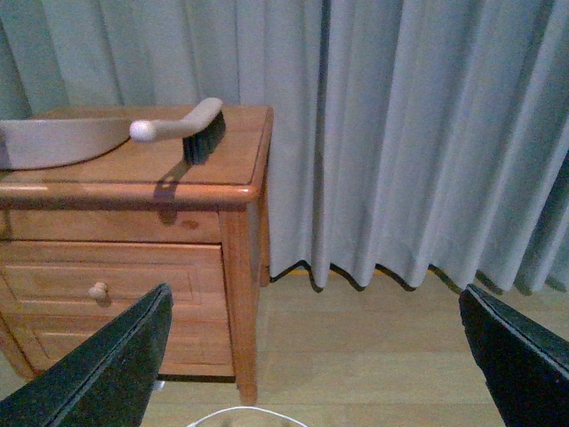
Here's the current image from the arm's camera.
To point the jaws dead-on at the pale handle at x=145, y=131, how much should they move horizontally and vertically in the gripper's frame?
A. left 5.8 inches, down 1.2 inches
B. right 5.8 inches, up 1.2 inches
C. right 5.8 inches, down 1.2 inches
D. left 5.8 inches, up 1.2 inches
A
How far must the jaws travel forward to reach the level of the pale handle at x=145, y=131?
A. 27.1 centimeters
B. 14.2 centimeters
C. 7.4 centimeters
A
